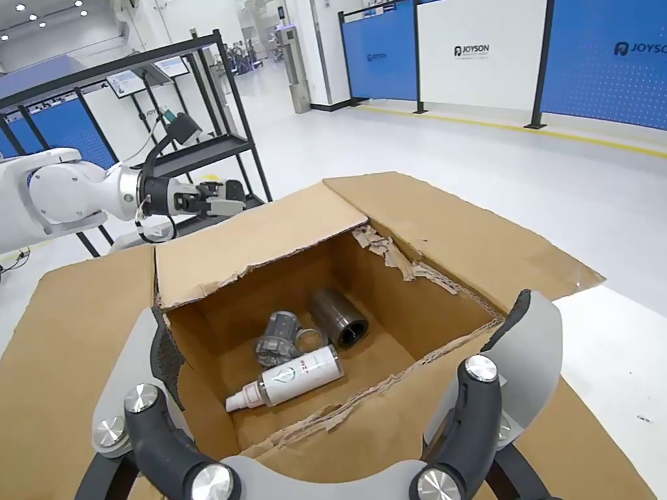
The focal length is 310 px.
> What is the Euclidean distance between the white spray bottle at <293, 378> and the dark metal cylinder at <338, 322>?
About 8.1 cm.
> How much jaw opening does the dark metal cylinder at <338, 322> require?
About 5.1 cm.
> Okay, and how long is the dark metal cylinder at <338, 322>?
About 8.7 cm.
